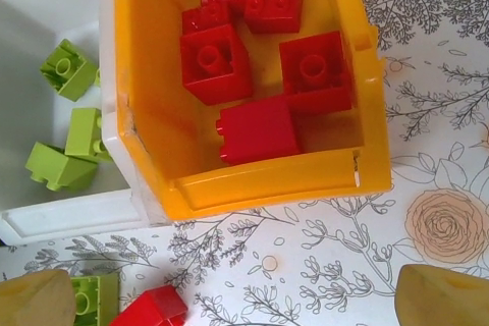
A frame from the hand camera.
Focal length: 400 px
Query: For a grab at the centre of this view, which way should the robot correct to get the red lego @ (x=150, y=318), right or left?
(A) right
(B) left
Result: B
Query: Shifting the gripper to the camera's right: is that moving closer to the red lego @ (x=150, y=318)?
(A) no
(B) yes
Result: A
